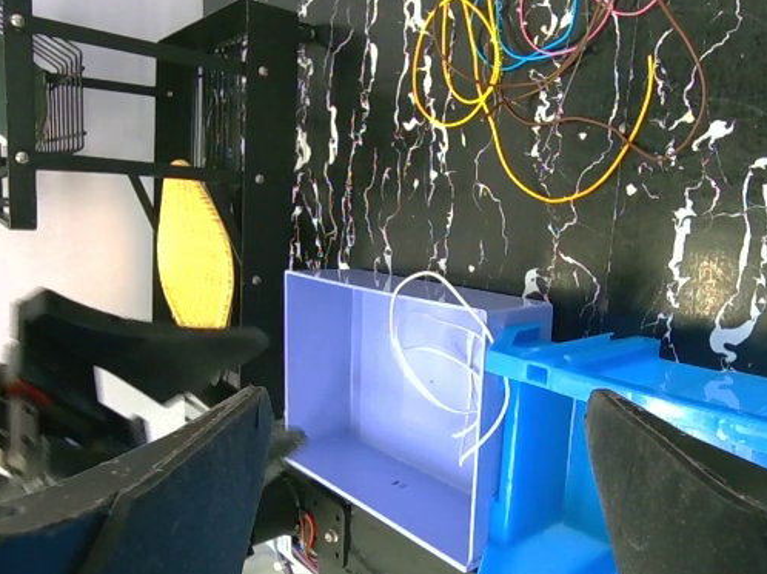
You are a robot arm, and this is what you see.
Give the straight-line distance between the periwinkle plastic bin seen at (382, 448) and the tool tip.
Approximately 40.5 cm.
